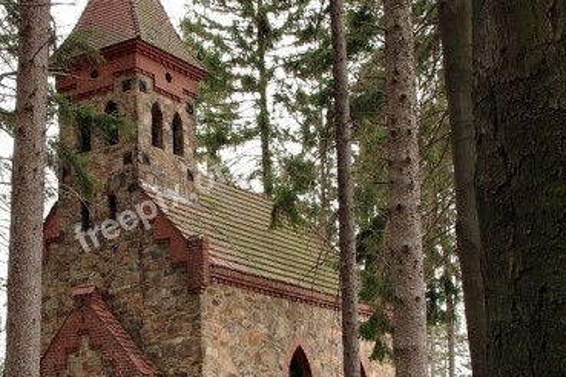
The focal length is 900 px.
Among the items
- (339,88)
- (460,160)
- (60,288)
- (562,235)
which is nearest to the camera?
(562,235)

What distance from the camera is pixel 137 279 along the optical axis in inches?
713

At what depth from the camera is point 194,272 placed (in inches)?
682

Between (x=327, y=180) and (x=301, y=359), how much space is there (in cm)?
397

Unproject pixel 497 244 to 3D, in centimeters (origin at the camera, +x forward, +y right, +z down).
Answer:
(419, 97, 26)

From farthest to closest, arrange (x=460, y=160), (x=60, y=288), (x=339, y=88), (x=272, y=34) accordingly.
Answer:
(x=272, y=34) → (x=60, y=288) → (x=339, y=88) → (x=460, y=160)

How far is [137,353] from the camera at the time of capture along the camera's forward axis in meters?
17.3

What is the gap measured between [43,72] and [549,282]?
29.0 ft

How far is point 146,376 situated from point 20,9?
7.42 meters

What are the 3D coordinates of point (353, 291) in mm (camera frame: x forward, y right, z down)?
(15478, 1190, 1769)

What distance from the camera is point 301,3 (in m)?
16.2

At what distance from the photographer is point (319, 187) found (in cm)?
2115

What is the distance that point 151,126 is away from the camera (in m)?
19.5

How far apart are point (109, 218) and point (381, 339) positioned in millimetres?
6146

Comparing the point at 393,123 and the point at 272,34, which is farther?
the point at 272,34

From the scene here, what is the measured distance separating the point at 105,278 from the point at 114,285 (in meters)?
0.32

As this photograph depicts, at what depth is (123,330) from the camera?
1778 centimetres

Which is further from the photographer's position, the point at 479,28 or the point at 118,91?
the point at 118,91

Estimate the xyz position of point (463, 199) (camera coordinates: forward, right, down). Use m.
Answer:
(8.30, 1.61, 0.11)

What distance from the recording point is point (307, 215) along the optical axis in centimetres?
1794

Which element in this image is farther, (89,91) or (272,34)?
(272,34)

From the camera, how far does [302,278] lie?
20344 mm

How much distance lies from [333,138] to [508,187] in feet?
46.4
